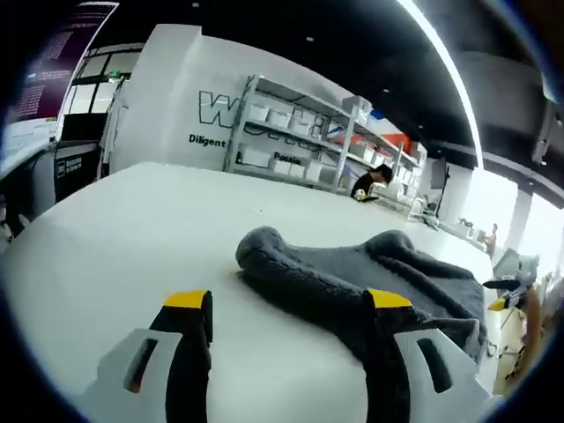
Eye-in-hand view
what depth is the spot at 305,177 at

roughly 2.66 m

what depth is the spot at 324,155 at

roughly 3.03 m

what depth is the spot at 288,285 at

roughly 0.16 m

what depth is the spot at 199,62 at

roughly 1.73 m

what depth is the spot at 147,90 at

roughly 1.45 m

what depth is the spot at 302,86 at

roughly 2.51 m

